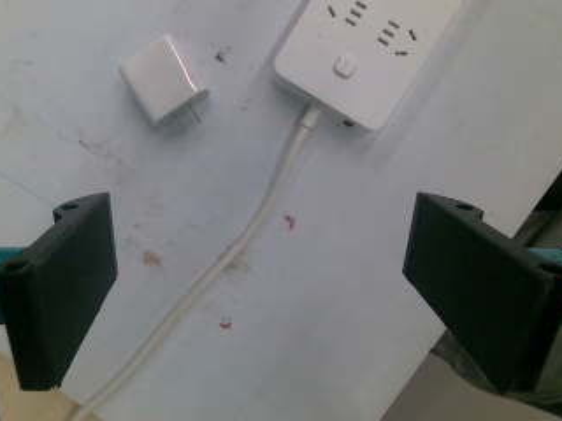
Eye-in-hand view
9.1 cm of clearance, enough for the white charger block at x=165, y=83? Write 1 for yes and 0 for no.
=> 1
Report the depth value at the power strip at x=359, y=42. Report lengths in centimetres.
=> 25 cm
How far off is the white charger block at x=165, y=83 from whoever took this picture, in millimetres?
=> 264 mm
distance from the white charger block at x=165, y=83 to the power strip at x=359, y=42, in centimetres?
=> 13 cm
